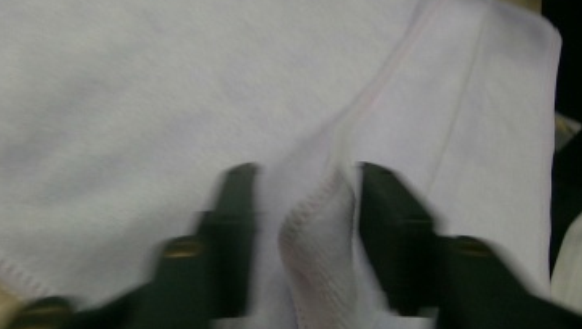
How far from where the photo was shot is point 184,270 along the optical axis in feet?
0.20

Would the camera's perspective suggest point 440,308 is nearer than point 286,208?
Yes

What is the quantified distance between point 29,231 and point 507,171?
21.9 centimetres

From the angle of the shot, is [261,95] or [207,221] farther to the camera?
[261,95]

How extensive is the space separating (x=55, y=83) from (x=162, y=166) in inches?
2.60

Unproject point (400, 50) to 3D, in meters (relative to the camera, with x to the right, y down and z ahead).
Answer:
(0.067, -0.070, 0.220)

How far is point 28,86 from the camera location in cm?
13.4

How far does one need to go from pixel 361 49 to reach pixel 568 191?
221mm

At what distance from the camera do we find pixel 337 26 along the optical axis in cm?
21.5

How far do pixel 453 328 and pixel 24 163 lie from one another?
137mm

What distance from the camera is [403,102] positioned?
19.7 cm

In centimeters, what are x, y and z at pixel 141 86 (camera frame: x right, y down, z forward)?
(-6.6, -3.5, 15.2)

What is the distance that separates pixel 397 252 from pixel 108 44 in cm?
15.6

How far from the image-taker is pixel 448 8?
26.2 centimetres

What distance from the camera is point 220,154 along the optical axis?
0.14 meters

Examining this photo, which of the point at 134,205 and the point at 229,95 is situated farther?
the point at 229,95

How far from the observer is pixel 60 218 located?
3.63 inches

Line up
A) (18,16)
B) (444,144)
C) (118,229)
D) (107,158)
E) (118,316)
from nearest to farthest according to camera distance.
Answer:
(118,316), (118,229), (107,158), (18,16), (444,144)

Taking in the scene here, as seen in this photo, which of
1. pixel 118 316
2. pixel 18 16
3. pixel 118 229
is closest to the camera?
pixel 118 316

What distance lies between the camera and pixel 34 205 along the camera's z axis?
0.332 feet

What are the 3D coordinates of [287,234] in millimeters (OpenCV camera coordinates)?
(-1, 22, 110)

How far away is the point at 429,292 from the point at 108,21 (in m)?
0.18

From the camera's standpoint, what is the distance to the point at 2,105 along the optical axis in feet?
0.42
